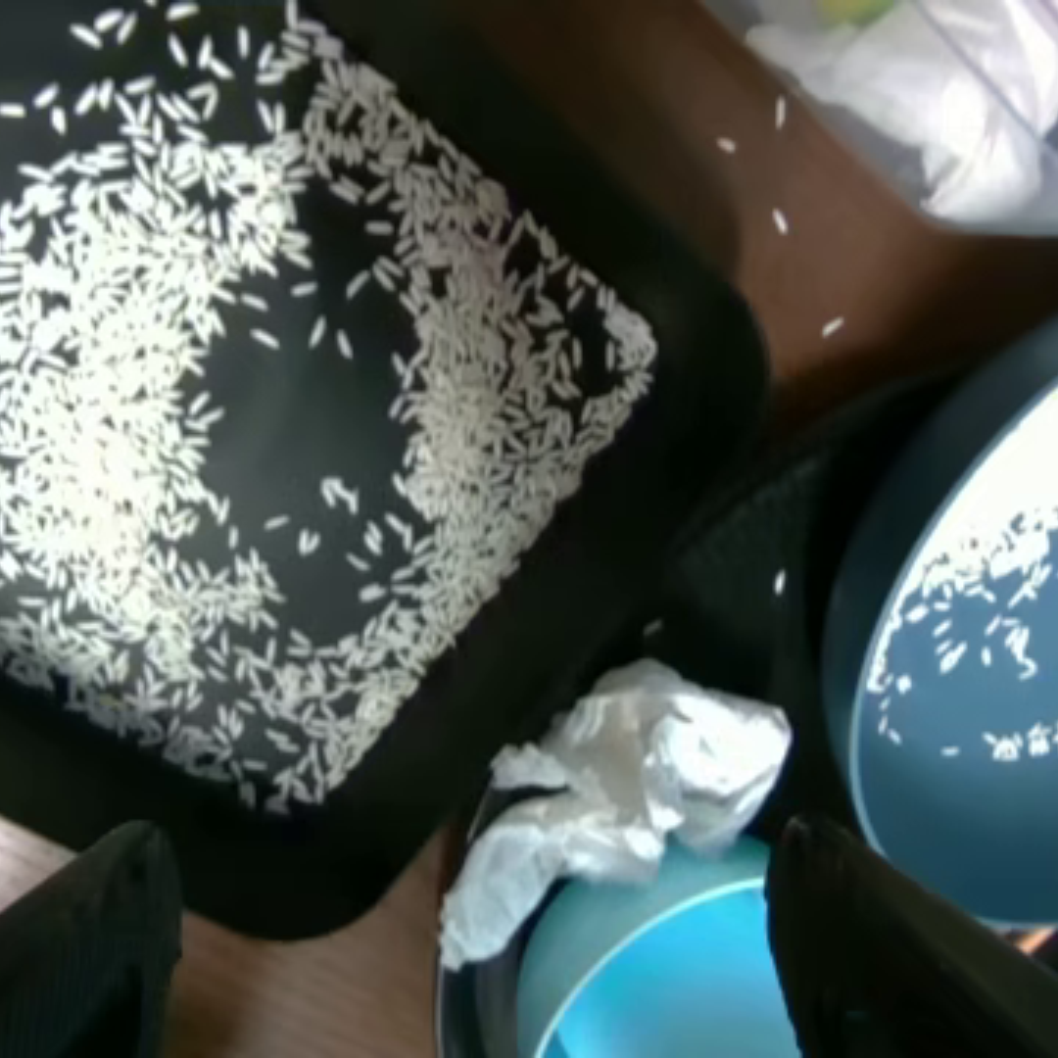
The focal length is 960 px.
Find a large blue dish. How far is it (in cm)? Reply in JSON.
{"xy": [1053, 839], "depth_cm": 30.4}
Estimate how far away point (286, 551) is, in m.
0.238
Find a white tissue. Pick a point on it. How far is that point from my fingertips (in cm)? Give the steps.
Where the fingertips would meet: at (468, 872), depth ≈ 9.5 cm
White tissue: at (662, 750), depth ≈ 24.5 cm
Forward = object depth − fingertip depth = 24.5 − 9.5 = 15.0 cm
Right of the fingertips ≈ 4.8 cm
Down from the fingertips ≈ 2.2 cm
Distance = √(forward² + right² + down²) = √(15.0² + 4.8² + 2.2²) = 15.9 cm
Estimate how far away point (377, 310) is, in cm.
22.7
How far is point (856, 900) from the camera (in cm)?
7.5
